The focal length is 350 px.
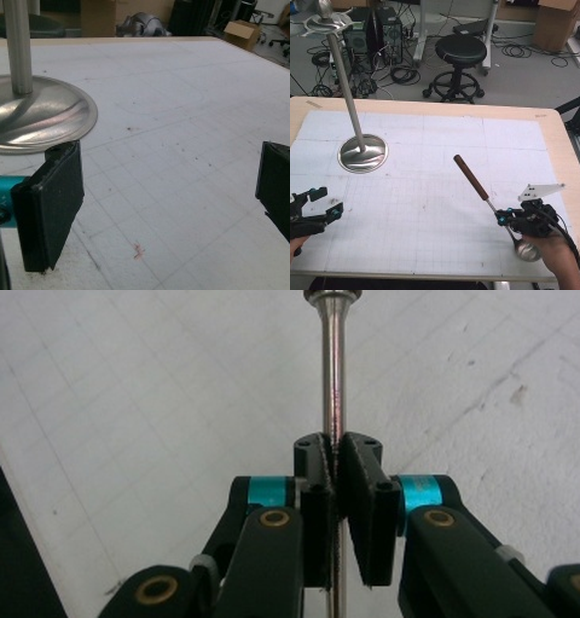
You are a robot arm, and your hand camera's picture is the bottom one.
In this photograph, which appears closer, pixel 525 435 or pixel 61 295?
pixel 525 435

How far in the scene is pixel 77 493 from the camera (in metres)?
0.169

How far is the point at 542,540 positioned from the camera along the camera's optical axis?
12.6cm

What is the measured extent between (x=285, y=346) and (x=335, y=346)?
0.308 feet

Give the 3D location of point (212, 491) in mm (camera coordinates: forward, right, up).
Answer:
(157, -35, -17)

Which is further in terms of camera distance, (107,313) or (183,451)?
(107,313)

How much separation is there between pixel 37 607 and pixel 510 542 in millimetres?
197

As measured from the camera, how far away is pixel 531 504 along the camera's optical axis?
132 millimetres

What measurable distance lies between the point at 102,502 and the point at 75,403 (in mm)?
63

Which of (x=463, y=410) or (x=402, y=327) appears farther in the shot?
(x=402, y=327)

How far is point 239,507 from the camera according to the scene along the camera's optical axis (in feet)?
0.257

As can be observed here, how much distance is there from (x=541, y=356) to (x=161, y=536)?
189 mm

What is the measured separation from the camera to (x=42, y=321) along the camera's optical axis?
0.720 feet

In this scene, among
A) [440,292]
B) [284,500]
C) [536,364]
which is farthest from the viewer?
[440,292]

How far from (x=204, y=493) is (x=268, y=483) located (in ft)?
0.273

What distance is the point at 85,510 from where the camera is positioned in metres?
0.165

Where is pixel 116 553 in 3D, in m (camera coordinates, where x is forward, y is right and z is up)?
(0.155, -0.077, -0.044)

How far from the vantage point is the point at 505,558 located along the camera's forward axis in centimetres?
6.1

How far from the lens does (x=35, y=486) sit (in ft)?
0.574

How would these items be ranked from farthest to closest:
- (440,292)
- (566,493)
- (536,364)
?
(440,292) > (536,364) > (566,493)

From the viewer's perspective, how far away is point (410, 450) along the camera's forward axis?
5.83 inches

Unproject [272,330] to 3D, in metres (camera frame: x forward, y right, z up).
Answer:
(0.184, -0.009, 0.066)

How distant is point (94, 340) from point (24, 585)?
135 millimetres
